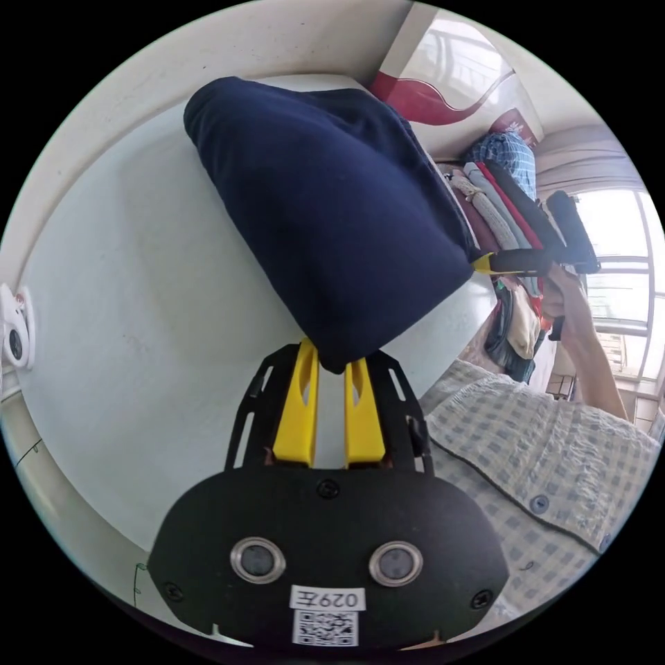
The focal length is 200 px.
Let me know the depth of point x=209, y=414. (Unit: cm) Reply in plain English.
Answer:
Measured from the camera, point x=209, y=414 is 16.2 cm away.
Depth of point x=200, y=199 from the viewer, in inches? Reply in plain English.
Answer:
The z-distance from the camera to point x=200, y=199 is 5.7 in.
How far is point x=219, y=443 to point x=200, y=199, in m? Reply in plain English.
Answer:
The Euclidean distance from point x=219, y=443 to point x=200, y=199 measures 0.255 m.
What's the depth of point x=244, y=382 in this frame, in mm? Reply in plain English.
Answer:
From where the picture was taken, point x=244, y=382 is about 172 mm away.
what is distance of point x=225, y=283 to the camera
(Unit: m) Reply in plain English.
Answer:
Relative to the camera, point x=225, y=283 sits at a depth of 0.164 m.
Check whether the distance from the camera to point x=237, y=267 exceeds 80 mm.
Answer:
Yes
